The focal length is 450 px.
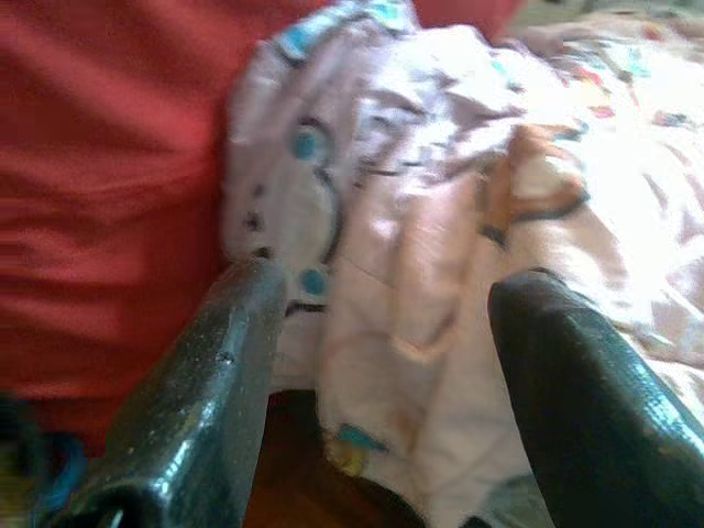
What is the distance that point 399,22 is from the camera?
0.472m

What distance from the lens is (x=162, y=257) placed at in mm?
452

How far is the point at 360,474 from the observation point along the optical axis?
455 millimetres

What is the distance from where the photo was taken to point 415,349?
0.346 meters

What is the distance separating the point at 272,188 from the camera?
43.0 centimetres

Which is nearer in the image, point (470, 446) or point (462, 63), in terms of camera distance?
point (470, 446)

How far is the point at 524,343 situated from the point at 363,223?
0.310m

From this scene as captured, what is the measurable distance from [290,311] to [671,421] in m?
0.401

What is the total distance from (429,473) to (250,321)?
321 millimetres

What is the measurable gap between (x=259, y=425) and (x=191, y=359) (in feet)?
0.071

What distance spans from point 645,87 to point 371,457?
71.4cm

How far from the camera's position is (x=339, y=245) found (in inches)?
15.96

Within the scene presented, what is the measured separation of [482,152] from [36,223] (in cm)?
38.8

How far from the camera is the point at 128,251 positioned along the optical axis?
415 mm

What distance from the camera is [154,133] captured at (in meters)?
0.362

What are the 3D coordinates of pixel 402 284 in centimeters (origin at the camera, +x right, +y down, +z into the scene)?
(3.9, 1.8, 36.0)

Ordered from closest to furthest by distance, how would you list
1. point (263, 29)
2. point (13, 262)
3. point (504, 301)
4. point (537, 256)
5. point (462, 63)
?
point (504, 301) → point (537, 256) → point (13, 262) → point (263, 29) → point (462, 63)

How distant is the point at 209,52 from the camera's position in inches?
14.05

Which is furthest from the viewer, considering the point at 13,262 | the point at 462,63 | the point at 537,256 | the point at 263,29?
the point at 462,63

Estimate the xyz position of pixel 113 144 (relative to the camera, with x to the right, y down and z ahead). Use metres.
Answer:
(-0.182, -0.089, 0.337)

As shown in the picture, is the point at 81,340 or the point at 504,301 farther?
the point at 81,340

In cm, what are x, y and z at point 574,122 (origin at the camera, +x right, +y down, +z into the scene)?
(19.7, -12.4, 39.4)

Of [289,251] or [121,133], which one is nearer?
[121,133]
